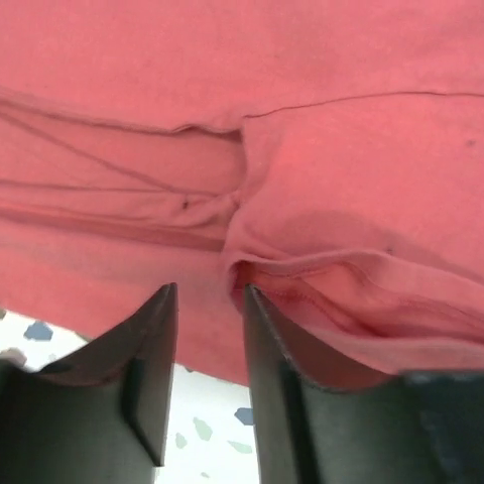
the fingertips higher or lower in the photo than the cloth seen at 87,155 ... Lower
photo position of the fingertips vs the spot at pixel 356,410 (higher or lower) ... Higher
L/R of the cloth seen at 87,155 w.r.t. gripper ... Left
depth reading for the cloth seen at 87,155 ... 21.7 cm
